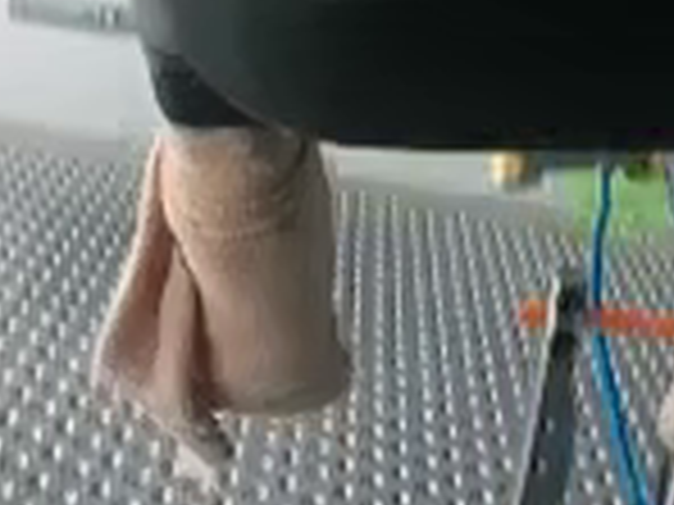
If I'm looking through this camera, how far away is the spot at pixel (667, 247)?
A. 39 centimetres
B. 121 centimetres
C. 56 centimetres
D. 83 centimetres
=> D
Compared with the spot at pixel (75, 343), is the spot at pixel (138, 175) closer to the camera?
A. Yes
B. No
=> B
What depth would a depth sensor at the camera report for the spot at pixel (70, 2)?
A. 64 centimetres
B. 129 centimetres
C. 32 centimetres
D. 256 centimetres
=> B
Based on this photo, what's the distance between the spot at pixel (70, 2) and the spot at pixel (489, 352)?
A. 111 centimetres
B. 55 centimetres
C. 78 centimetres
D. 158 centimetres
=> C
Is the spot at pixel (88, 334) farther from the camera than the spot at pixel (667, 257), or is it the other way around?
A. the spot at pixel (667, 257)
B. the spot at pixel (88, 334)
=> A
